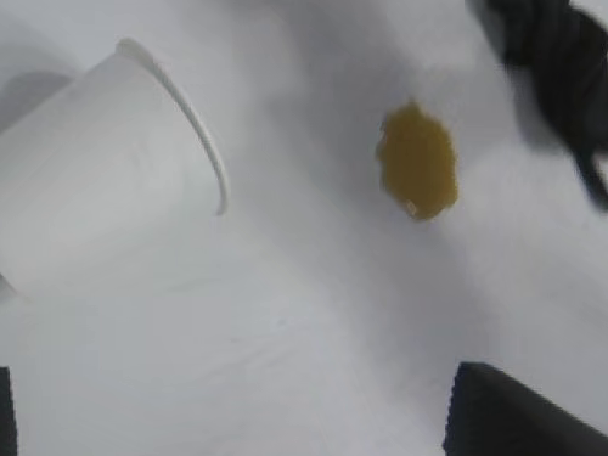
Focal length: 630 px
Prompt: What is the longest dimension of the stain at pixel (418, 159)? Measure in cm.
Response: About 5.5cm

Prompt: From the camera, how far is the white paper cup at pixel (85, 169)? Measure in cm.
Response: About 18.1cm

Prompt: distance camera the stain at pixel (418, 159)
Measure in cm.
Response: About 28.9cm

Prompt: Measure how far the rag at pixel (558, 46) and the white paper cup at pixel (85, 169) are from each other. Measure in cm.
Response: About 23.3cm

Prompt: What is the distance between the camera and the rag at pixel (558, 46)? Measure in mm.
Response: About 293mm

